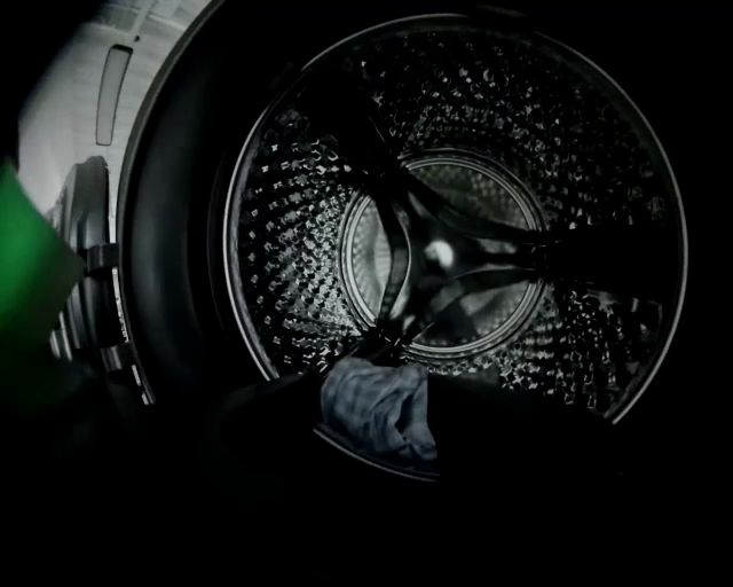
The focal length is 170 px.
**What is the distance between the camera and the steel drum at pixel (458, 194)?**
36.5cm.

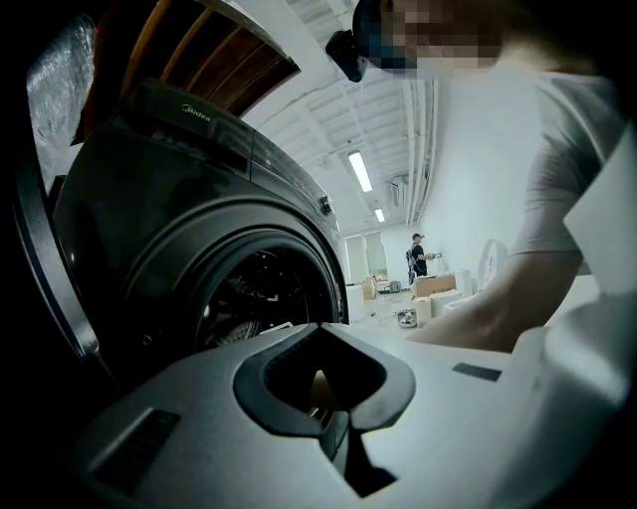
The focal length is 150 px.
**What is the distance between the camera and pixel (329, 242)?**
39.5cm.

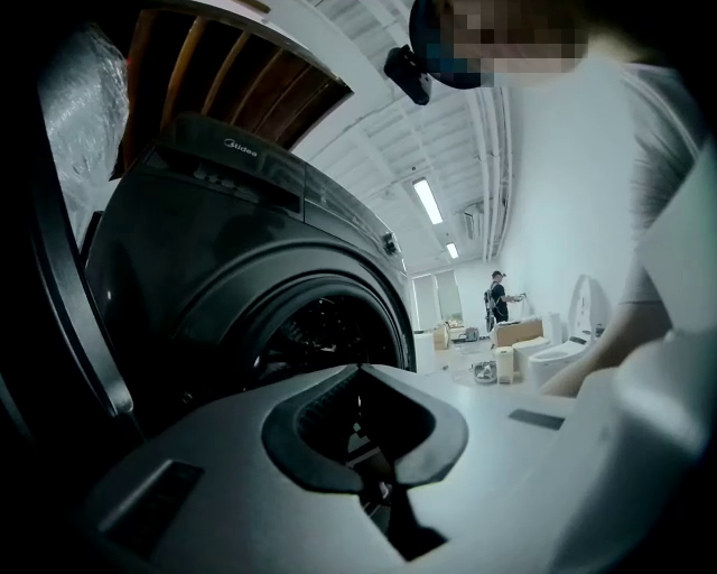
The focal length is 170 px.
**What is the distance between the camera and pixel (350, 283)?**
27.6cm.

